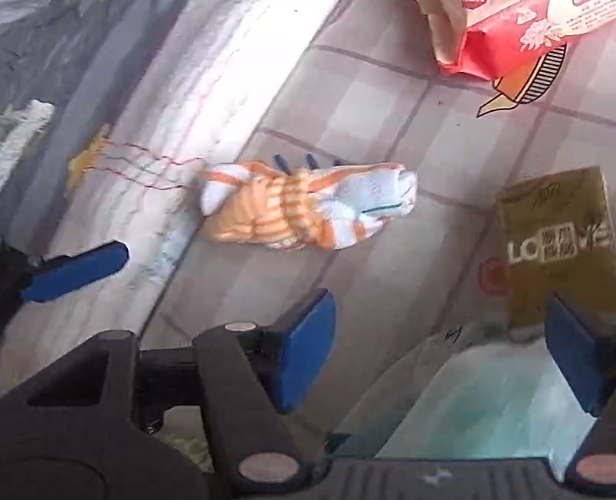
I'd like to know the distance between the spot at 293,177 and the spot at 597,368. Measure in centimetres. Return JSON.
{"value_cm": 25.1}
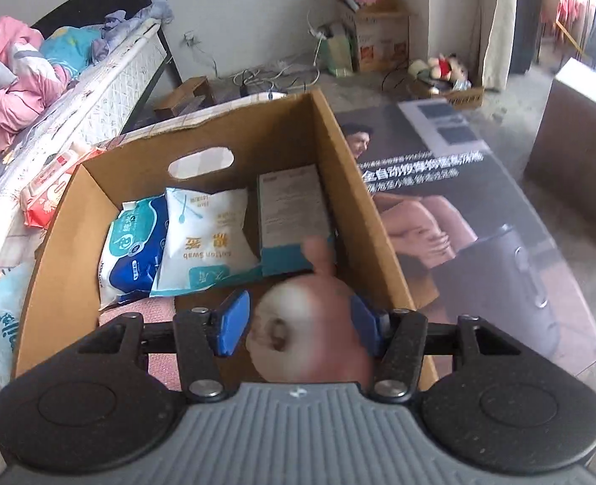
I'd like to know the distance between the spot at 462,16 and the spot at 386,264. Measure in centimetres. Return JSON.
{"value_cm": 147.1}
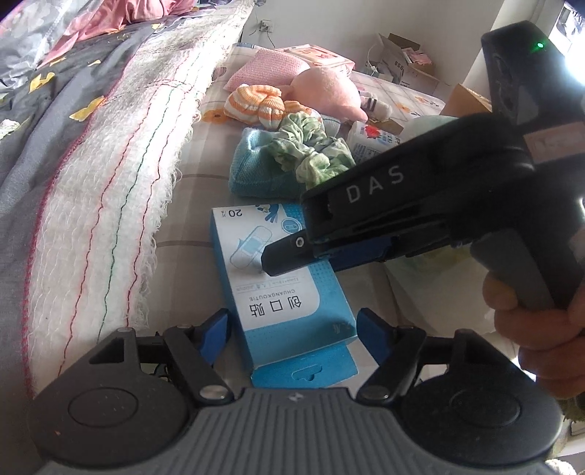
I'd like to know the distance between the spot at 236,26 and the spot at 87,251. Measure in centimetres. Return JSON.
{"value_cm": 72.2}
